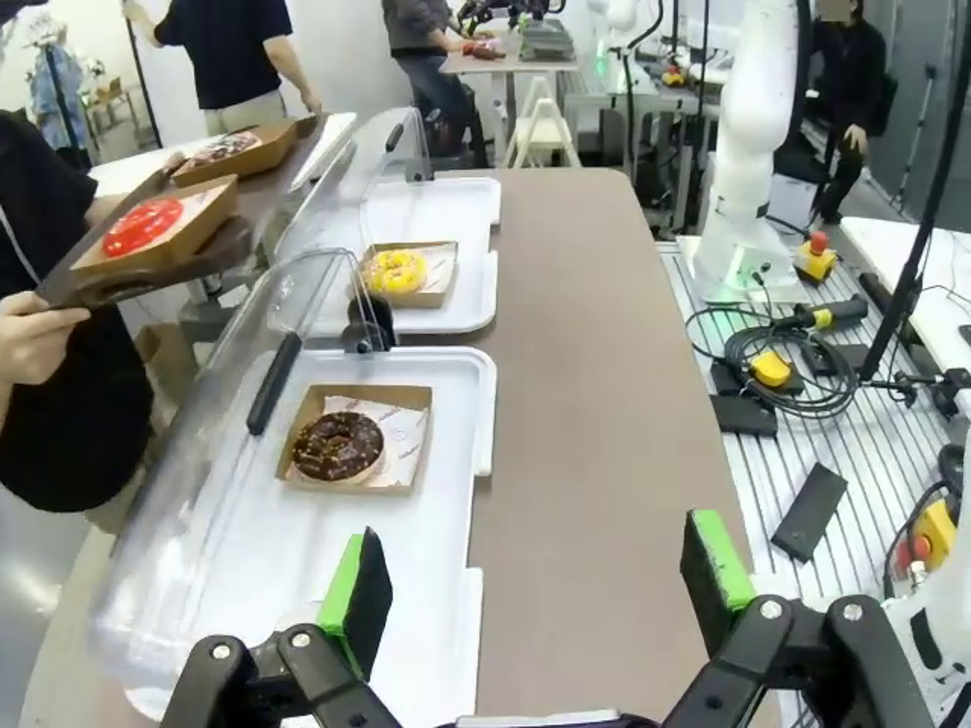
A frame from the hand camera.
**Question:** Depth check: which is nearer the camera, the brown cardboard box at (422, 299) or the chocolate sprinkled donut at (339, 446)?
**Answer:** the chocolate sprinkled donut

**Question:** Is the chocolate sprinkled donut at (339, 446) more than 150 millimetres in width? Reply YES or NO.
**Answer:** NO

**Question:** Estimate, in the real 3D scene, the distance from the brown cardboard box at (422, 299) to the chocolate sprinkled donut at (339, 446).
**Answer:** roughly 260 millimetres

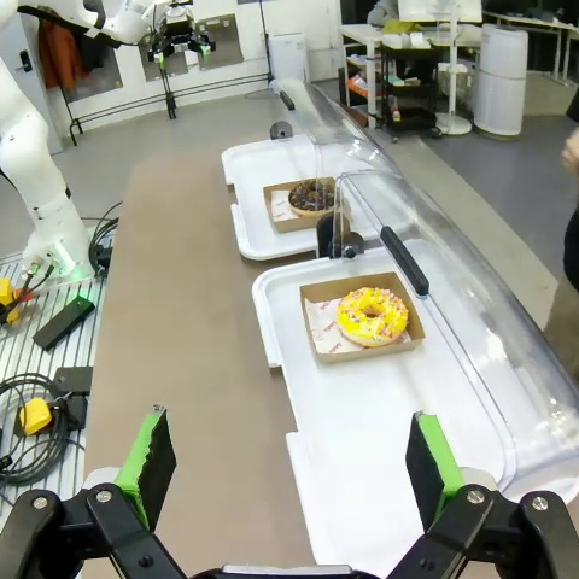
**Question:** Is the yellow donut at (373, 316) more than 200 millimetres in width? Reply YES or NO.
**Answer:** NO

**Question:** Estimate, in the real 3D scene, the distance from the cardboard box at (325, 292) to the yellow donut at (373, 316).
**Answer:** roughly 86 millimetres

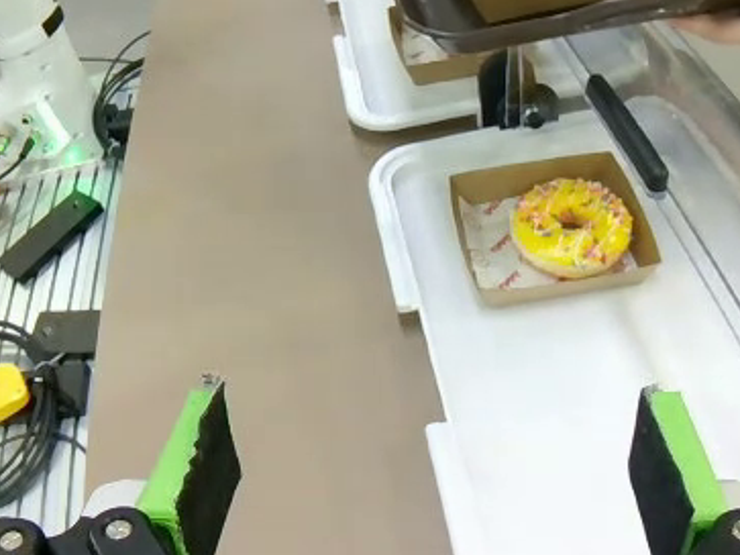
**Question:** Is the cardboard box at (498, 184) more than 80 millimetres in width? Reply YES or NO.
**Answer:** YES

**Question:** Estimate, in the real 3D scene, the distance from the donut at (569, 225) to the cardboard box at (498, 184).
**Answer:** roughly 80 millimetres

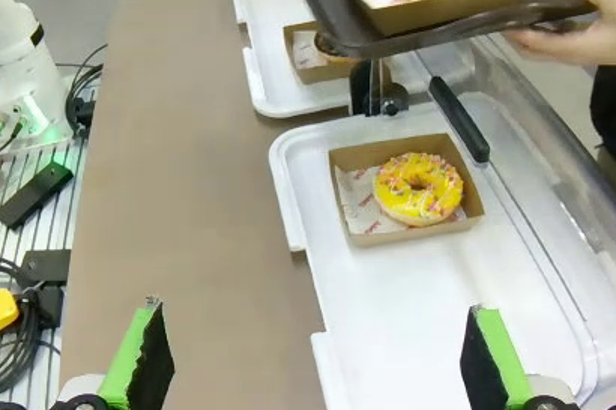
**Question:** Estimate, in the real 3D scene, the distance from the yellow donut at (416, 186) to the cardboard box at (350, 159).
**Answer:** roughly 89 millimetres

